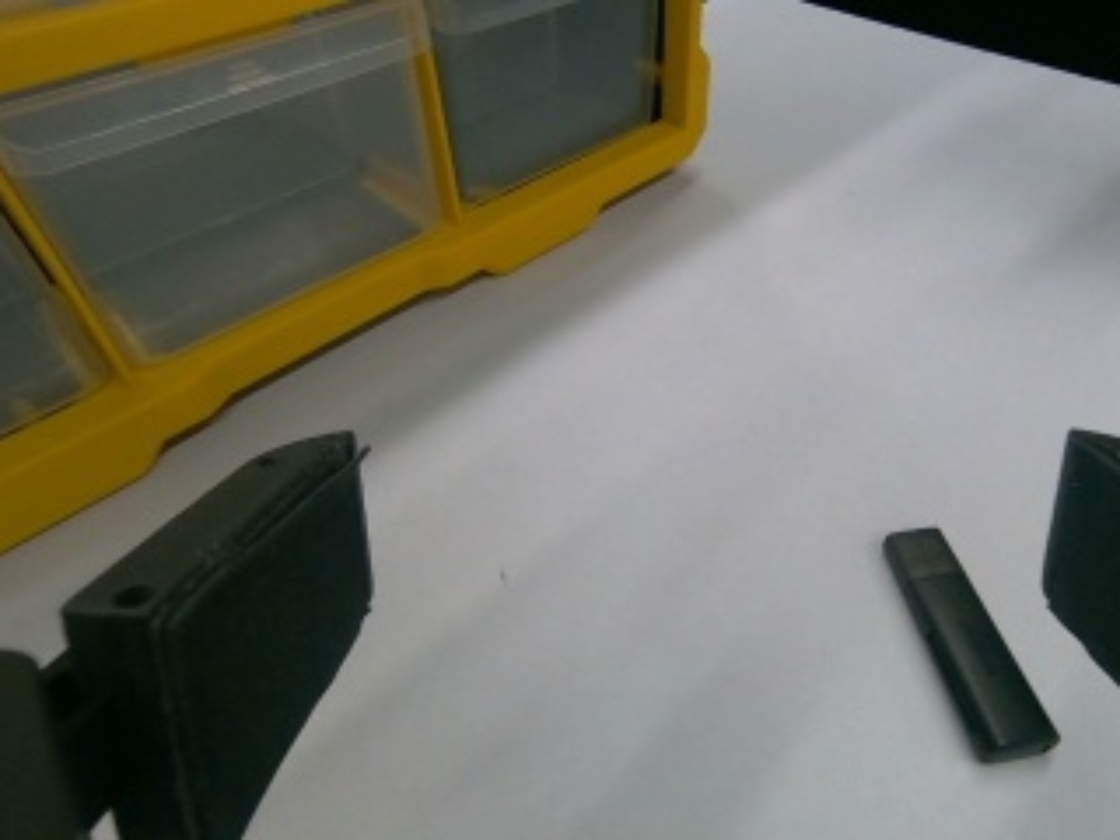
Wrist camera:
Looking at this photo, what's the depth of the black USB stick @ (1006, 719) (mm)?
Around 170 millimetres.
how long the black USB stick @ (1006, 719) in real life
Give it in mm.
It's 60 millimetres long.
